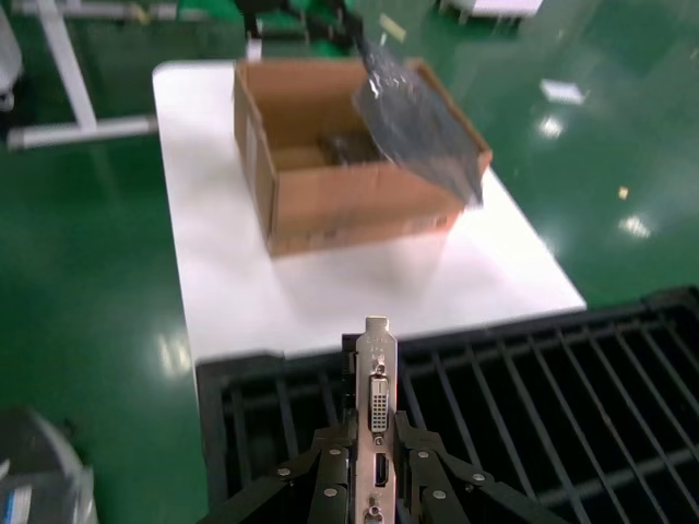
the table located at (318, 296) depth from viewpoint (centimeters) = 60.2
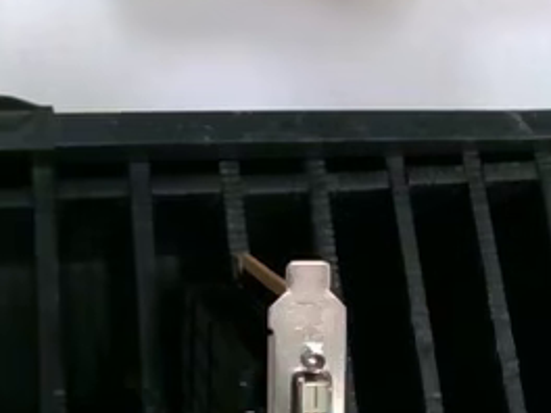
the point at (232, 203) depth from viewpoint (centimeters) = 35.2
